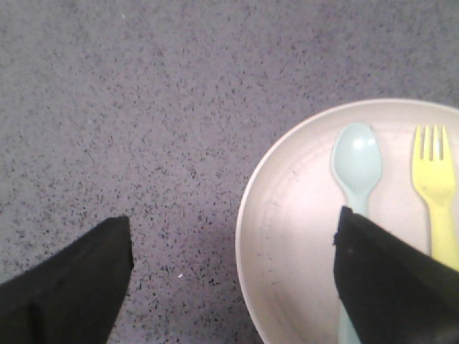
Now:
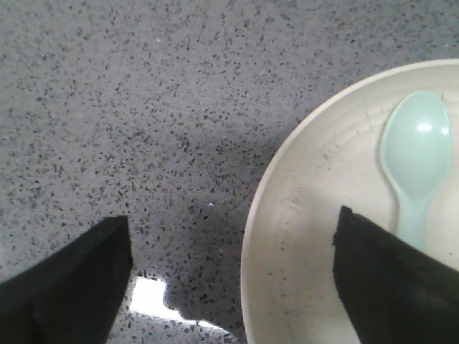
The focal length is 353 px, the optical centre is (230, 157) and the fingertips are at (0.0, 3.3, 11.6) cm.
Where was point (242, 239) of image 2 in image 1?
[236, 231]
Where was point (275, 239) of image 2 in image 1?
[261, 230]
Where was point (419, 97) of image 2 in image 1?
[354, 127]
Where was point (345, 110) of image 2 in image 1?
[303, 137]
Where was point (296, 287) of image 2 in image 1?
[279, 264]
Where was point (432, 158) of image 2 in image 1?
[368, 167]
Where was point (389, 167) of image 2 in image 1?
[339, 175]
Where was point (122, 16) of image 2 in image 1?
[145, 92]
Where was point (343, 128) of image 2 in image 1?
[304, 151]
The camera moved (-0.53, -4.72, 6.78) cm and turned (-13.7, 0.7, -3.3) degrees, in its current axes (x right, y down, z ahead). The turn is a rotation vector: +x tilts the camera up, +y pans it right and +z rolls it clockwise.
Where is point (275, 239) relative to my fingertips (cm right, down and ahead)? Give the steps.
Match in image 1: (261, 230)
Lens distortion: small
With the camera's turn undone = (261, 230) rotated by (13.7, -0.7, 3.3) degrees = (254, 146)
Parallax in y = 146 - 239 = -93 px
Pixels from centre = 146 - 157 = -11 px
Depth = (focal length · move down - pixels from centre · move ahead) / parallax = (353 · (-4.72) - (-11) · 6.78) / (-93) = (-1666.16 - (-74.58)) / (-93) = -1591.58 / (-93) = 17.1 cm
Right of the camera = (x - centre x) · depth / focal length = (275 - 230) · 17.1 / 353 = 2.2 cm
Down from the camera = (y - centre y) · depth / focal length = (239 - 157) · 17.1 / 353 = 4.0 cm
From the fingertips = (right, down, depth) - fingertips = (2.2, 4.0, 17.1) - (0.0, 3.3, 11.6) = (2.2, 0.7, 5.5) cm
Between the fingers? no
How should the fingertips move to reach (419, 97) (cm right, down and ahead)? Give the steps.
Match in image 1: (354, 127)
Lens distortion: small
With the camera's turn undone = (354, 127) rotated by (13.7, -0.7, 3.3) degrees = (359, 46)
Parallax in x = 359 - 419 = -60 px
Pixels from centre = 359 - 230 = 129 px
Depth = (focal length · move right - pixels from centre · move ahead) / parallax = (353 · (-0.53) - 129 · 6.78) / (-60) = (-187.09 - 874.62) / (-60) = -1061.71 / (-60) = 17.7 cm
Right of the camera = (x - centre x) · depth / focal length = (419 - 230) · 17.7 / 353 = 9.5 cm
Down from the camera = (y - centre y) · depth / focal length = (97 - 157) · 17.7 / 353 = -3.0 cm
From the fingertips = (right, down, depth) - fingertips = (9.5, -3.0, 17.7) - (0.0, 3.3, 11.6) = (9.5, -6.3, 6.1) cm
Between the fingers? no
